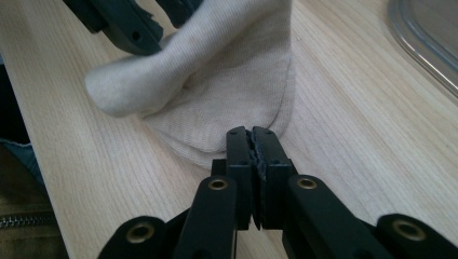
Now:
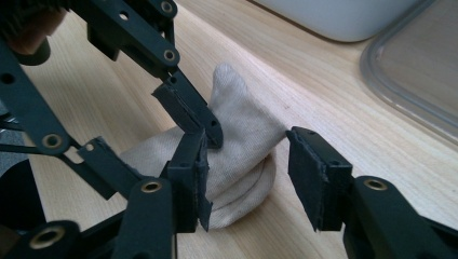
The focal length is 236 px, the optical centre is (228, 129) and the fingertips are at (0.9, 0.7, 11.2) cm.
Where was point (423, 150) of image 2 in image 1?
[429, 104]
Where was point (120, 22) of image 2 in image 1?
out of view
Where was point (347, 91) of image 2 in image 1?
[367, 31]
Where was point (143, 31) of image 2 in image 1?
out of view
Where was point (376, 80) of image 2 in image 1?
[403, 22]
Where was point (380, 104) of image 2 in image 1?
[399, 51]
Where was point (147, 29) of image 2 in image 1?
out of view
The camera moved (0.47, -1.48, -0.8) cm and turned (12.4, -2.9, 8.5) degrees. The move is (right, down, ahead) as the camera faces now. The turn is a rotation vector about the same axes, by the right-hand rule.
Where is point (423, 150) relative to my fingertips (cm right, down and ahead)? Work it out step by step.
Same point in image 1: (429, 104)
Lens distortion: small
Corrected for the turn = (429, 104) rotated by (-12.4, 2.9, -8.5) degrees = (445, 124)
Shift in y = 124 − 150 = -26 px
Pixels from centre = 124 − 129 = -5 px
Depth = (focal length × move down − pixels from centre × move ahead) ÷ shift = (236 × (-1.48) − (-5) × (-0.8)) ÷ (-26) = (-349.28 − 4) ÷ (-26) = -353.28 ÷ (-26) = 13.6 cm
Right of the camera ≈ 11.4 cm
Down from the camera ≈ 1.2 cm
Offset = (right, down, depth) − fingertips = (11.4, 1.2, 13.6) − (0.9, 0.7, 11.2) = (10.5, 0.5, 2.4) cm
Would the fingertips close on that exact spot? no
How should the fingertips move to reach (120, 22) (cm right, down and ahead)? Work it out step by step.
Same point in image 1: out of view, so can't triangulate
Depth ≈ 9.6 cm
Right of the camera = (x − centre x) × depth ÷ focal length = (120 − 228) × 9.6 ÷ 236 = -4.4 cm
Down from the camera = (y − centre y) × depth ÷ focal length = (22 − 129) × 9.6 ÷ 236 = -4.4 cm
Offset = (right, down, depth) − fingertips = (-4.4, -4.4, 9.6) − (0.9, 0.7, 11.2) = (-5.3, -5.1, -1.6) cm
Would the fingertips close on that exact spot? no
